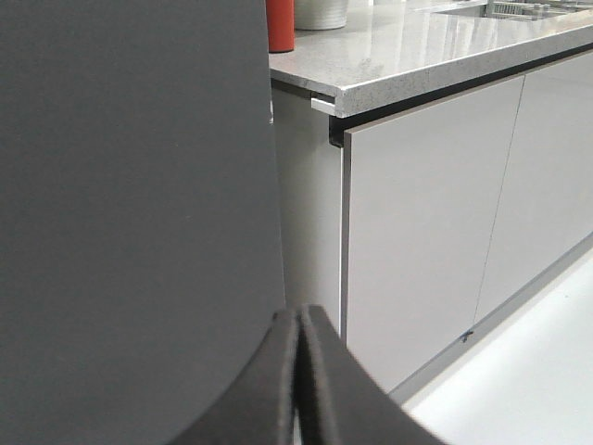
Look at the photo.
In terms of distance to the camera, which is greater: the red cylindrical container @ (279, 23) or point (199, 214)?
red cylindrical container @ (279, 23)
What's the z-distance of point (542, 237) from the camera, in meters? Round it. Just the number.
1.21
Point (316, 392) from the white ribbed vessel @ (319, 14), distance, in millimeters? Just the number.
1014
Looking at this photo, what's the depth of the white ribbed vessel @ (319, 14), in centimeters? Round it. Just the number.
98
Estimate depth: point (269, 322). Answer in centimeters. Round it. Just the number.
64
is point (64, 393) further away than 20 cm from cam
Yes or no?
yes
